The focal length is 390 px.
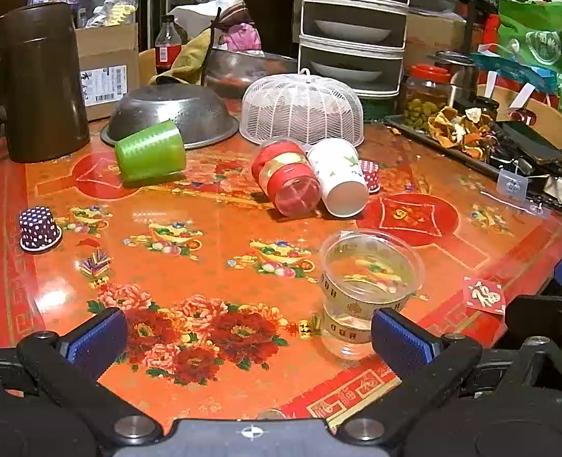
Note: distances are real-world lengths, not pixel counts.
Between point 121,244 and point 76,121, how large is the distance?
1.072 ft

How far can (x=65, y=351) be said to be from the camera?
90mm

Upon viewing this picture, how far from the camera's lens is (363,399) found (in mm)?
251

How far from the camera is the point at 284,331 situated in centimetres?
30.0

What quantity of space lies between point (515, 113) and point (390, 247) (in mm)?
932

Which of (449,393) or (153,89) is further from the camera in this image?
(153,89)

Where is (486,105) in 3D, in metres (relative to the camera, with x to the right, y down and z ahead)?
(0.430, -0.249, 0.697)

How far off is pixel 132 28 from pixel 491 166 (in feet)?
2.390

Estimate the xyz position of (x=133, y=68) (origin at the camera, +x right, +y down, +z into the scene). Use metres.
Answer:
(-0.295, -0.328, 0.704)

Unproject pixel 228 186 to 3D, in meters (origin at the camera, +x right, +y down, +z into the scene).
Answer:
(-0.067, -0.054, 0.495)

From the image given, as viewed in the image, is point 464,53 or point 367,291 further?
point 464,53

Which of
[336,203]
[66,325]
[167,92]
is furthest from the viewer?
[167,92]

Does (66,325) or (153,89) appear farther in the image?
(153,89)

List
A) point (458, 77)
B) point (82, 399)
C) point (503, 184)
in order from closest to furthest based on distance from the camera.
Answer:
point (82, 399), point (503, 184), point (458, 77)

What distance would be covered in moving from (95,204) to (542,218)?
630mm

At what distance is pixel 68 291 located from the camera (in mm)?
308

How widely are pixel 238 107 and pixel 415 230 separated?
51.5 cm

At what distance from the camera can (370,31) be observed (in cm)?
70.6

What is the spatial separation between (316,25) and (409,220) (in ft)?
1.647

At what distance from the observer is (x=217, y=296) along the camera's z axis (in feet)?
1.072

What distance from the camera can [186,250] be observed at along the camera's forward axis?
1.232 ft

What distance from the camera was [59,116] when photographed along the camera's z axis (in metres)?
0.529

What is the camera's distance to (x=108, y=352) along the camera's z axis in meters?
0.114
